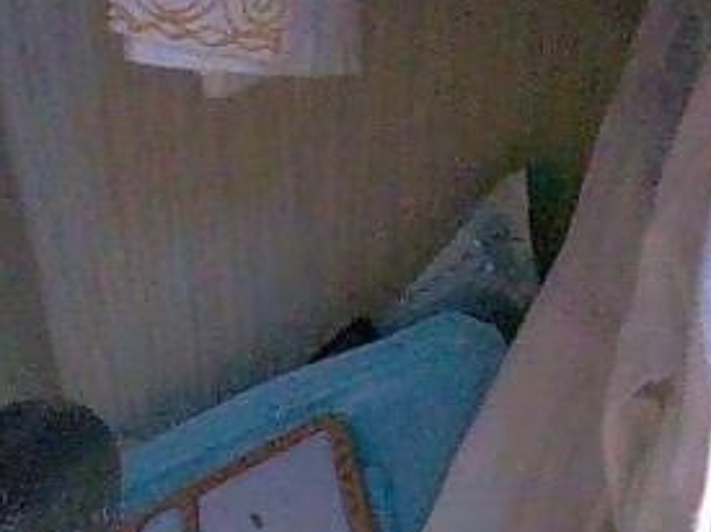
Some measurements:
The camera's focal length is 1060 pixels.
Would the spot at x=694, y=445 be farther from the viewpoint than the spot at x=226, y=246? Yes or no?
No
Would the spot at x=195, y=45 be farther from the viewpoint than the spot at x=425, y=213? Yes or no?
No
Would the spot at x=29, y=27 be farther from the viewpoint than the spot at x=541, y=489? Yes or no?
Yes
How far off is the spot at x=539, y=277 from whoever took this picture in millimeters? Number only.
576
